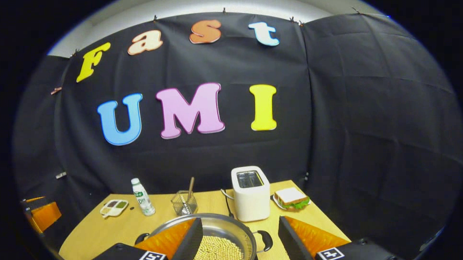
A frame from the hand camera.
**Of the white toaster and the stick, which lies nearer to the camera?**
the white toaster

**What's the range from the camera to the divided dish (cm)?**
58.0 centimeters

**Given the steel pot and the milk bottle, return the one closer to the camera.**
the steel pot

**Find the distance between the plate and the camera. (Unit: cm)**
61.4 centimeters

